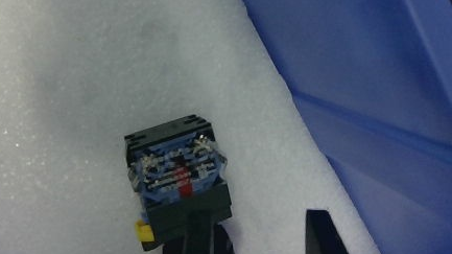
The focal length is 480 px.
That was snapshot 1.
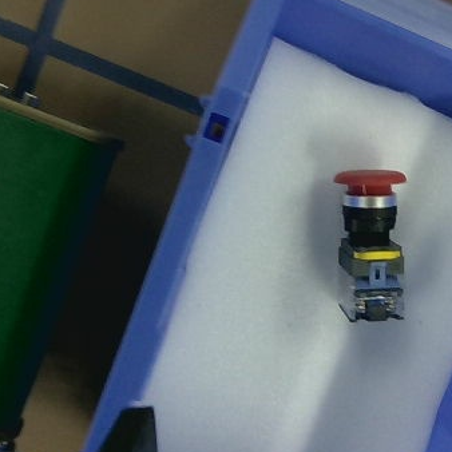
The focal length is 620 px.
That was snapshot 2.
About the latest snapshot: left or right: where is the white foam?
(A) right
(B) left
(A) right
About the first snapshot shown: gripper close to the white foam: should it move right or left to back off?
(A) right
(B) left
(A) right
